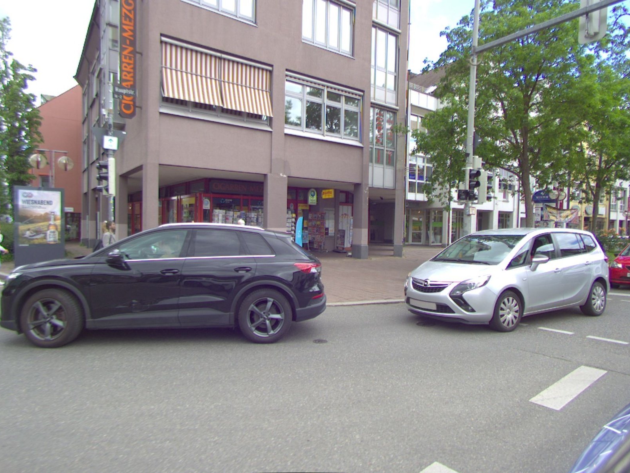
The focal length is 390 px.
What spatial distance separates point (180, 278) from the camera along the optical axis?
16.8ft

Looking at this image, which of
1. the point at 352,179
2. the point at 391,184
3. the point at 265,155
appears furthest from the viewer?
the point at 391,184

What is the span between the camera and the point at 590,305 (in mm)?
7657

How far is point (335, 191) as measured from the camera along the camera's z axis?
20.8 meters

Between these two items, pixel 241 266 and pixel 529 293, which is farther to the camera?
pixel 529 293

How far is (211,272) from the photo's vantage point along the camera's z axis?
5185 millimetres

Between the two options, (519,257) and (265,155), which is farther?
(265,155)

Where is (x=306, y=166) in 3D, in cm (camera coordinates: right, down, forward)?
(-36, -273, 1570)

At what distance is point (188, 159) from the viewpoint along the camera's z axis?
506 inches

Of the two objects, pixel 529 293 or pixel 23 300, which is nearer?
pixel 23 300

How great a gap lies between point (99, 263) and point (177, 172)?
1095 centimetres

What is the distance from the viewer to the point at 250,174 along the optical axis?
50.2ft

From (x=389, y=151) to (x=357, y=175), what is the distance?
2890 mm

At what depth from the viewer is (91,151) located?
2475 cm

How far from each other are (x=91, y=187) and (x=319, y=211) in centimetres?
1548

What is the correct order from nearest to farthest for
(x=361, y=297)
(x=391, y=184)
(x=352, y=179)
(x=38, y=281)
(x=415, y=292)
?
(x=38, y=281) → (x=415, y=292) → (x=361, y=297) → (x=352, y=179) → (x=391, y=184)

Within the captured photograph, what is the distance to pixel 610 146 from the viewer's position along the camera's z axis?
13810mm

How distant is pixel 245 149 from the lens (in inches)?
553

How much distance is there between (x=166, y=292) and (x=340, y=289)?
17.5 ft

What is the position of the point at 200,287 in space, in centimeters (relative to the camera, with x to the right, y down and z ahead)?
(-154, 66, 522)

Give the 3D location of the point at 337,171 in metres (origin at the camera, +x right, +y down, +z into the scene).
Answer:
(0.94, -2.66, 16.65)

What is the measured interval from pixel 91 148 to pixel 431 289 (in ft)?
82.7

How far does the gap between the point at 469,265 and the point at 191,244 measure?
4.43 m
